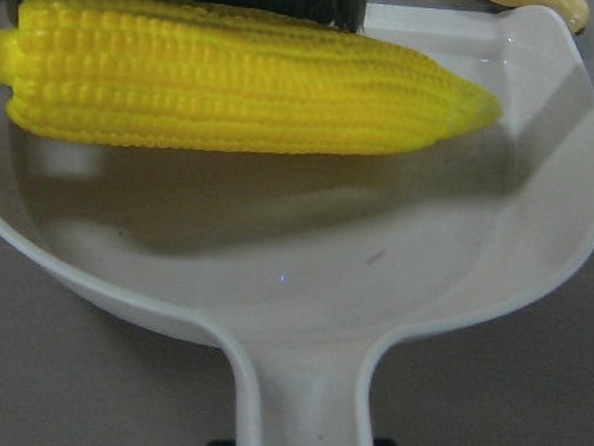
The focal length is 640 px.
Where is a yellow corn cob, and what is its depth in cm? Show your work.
Pixel: (104, 65)
Edges: (192, 147), (206, 4)
Size in pixels = √((206 − 192)² + (147 − 4)²) = 144 px
Real size ≈ 4.3 cm
Depth = focal length × real size / size in pixels = 640 × 4.3 / 144 = 19.1 cm
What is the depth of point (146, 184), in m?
0.242
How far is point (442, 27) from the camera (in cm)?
27.9
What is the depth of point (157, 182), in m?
0.243
